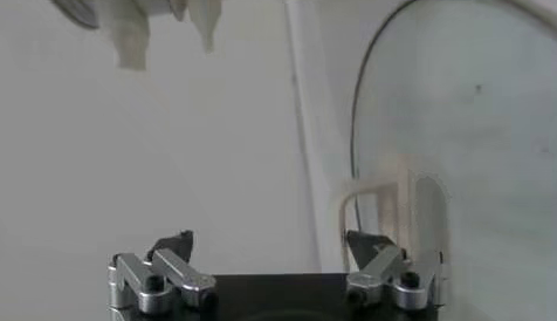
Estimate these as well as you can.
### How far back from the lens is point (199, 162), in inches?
23 inches.

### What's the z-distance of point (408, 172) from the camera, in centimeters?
28 centimeters.

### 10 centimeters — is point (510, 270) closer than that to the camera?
Nope.

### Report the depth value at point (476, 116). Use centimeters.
20 centimeters.

